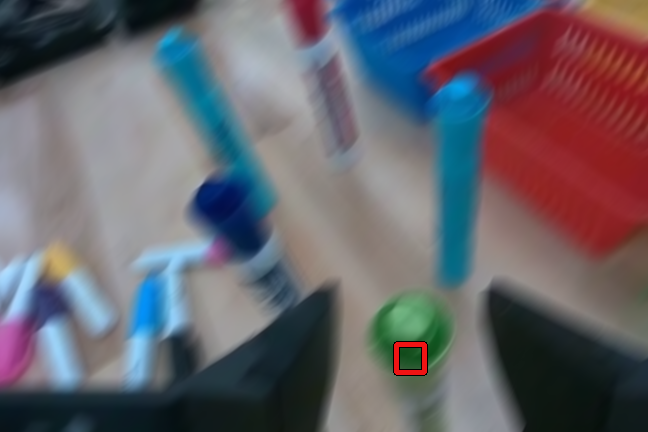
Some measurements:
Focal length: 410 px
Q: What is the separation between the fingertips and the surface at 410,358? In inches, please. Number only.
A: 0.9
